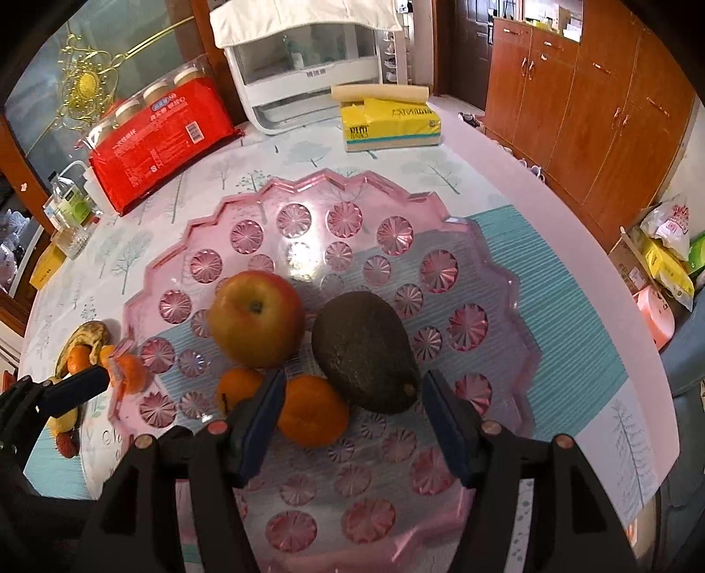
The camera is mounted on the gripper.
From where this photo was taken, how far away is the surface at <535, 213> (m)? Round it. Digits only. 0.25
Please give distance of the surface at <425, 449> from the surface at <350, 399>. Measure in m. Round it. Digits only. 0.05
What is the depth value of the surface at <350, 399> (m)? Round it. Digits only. 0.14
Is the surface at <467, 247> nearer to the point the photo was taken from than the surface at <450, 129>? Yes
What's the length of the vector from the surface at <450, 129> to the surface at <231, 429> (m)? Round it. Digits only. 0.48
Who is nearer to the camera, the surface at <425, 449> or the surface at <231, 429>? surface at <231, 429>
